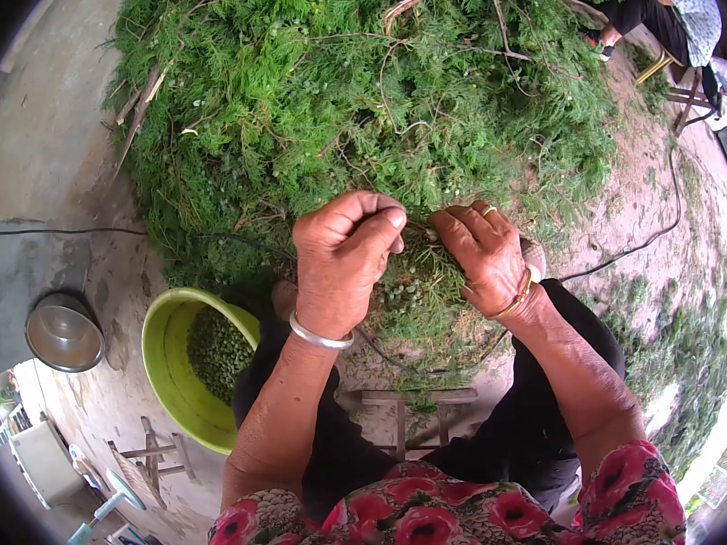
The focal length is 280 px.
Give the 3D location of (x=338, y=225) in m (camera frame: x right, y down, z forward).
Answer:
(-0.018, -0.034, 0.199)

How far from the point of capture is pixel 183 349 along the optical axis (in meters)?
0.722

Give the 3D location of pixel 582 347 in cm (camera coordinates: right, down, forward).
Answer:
(21.7, 7.8, 20.9)

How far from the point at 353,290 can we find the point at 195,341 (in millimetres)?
778

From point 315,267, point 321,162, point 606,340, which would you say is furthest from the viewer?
point 321,162

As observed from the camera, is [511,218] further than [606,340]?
Yes

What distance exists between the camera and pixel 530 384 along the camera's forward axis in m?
0.328

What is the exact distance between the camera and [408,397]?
0.680 meters

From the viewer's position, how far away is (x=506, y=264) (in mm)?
214

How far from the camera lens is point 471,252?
213mm

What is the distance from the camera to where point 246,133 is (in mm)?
427

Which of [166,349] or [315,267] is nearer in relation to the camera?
[315,267]

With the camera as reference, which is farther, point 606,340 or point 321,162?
point 321,162

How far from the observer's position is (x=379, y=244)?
0.197 meters

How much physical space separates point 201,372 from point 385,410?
0.582m

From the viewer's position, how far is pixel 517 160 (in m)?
0.594

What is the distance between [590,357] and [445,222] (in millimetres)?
207

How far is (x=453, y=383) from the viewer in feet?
2.248

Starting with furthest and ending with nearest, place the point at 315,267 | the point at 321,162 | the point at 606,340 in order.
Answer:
the point at 321,162, the point at 606,340, the point at 315,267

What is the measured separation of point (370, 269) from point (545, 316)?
0.177 meters

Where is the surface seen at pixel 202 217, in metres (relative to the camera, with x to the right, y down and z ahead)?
(-0.393, -0.128, 0.591)

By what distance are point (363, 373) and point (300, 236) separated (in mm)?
604

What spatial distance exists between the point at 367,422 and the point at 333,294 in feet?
2.222
